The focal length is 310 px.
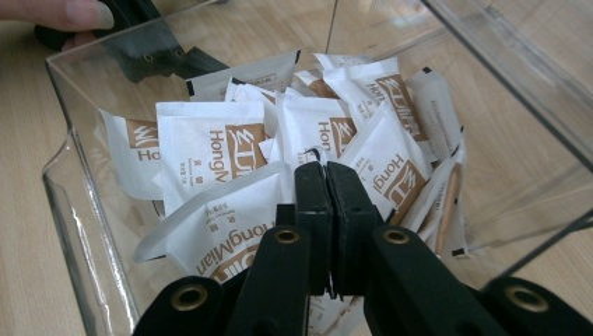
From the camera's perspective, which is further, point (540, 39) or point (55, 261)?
point (540, 39)

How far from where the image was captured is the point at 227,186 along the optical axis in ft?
0.38

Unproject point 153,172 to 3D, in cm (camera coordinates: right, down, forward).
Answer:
(-6.4, 0.2, 13.6)

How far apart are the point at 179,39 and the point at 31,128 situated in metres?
0.13

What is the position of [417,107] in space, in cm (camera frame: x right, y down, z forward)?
(6.7, -3.4, 16.8)

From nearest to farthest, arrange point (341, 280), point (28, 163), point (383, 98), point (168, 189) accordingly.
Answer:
1. point (341, 280)
2. point (168, 189)
3. point (383, 98)
4. point (28, 163)

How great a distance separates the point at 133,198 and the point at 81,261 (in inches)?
1.42

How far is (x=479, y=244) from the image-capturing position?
7.61 inches

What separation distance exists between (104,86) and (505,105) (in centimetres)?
27.4

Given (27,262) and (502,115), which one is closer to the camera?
(27,262)

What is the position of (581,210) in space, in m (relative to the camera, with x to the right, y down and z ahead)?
(0.195, 0.029, 0.207)

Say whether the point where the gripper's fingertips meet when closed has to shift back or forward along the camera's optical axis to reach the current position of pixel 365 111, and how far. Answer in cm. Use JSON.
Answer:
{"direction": "forward", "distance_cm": 4.2}

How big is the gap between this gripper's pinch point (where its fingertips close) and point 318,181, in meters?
0.02

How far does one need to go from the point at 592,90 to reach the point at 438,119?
19.9cm

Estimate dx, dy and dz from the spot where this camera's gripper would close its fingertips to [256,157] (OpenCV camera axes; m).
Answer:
(-0.027, -0.011, 0.029)

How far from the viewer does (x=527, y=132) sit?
230mm

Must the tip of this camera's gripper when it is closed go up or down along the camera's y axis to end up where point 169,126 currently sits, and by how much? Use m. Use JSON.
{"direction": "up", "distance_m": 0.025}

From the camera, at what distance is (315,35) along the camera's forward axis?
10.19 inches

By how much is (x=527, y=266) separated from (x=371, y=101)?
14.7cm

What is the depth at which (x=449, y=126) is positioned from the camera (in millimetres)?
147

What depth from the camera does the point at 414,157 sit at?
0.15 m

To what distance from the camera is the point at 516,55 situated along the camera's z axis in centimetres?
26.1

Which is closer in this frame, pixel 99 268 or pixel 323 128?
pixel 99 268

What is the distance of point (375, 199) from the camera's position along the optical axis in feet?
0.47

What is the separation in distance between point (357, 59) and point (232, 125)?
3.72 inches

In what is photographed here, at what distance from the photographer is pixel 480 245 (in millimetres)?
193

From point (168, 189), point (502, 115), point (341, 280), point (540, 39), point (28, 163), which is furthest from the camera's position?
point (540, 39)
